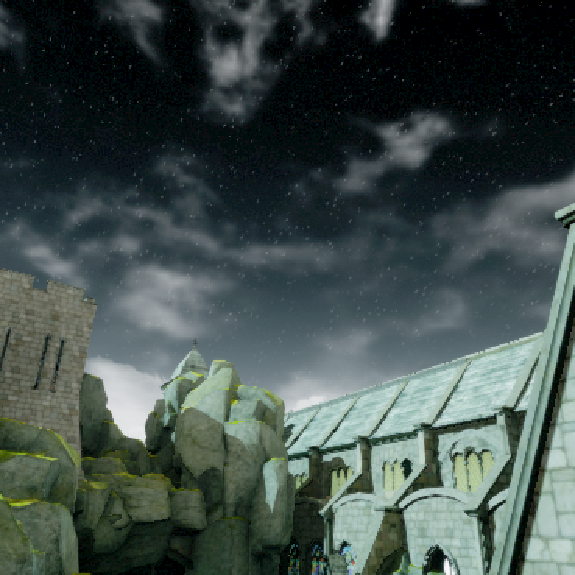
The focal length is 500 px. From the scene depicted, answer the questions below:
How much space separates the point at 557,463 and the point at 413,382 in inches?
1297

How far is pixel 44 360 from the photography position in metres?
31.3

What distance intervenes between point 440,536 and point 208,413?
17.9 m

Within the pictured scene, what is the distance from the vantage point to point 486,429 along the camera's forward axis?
92.7 ft

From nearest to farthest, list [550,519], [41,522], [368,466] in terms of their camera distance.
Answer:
1. [550,519]
2. [41,522]
3. [368,466]

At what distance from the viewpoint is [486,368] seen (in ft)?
110

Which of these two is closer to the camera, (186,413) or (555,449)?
(555,449)

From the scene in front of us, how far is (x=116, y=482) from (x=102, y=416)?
1298cm

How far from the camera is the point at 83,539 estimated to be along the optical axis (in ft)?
84.1

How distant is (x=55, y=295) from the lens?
33343mm

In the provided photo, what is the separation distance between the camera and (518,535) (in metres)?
7.65

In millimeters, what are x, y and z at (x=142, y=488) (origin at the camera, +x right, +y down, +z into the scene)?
(-9016, 12606, 29956)

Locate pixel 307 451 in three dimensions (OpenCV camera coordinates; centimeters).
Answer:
(163, 1369, 4028)

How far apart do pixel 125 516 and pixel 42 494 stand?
11.1 meters

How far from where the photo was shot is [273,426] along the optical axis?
117 feet

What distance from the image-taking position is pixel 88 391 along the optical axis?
40.7m

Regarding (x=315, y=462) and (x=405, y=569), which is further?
(x=315, y=462)

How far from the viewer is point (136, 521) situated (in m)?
28.8

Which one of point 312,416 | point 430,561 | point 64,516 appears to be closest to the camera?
point 64,516

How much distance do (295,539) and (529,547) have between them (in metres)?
30.5

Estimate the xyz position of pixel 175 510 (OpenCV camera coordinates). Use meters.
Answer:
(-7.16, 14.31, 30.65)

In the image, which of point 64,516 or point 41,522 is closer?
point 41,522

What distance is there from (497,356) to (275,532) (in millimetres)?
18920
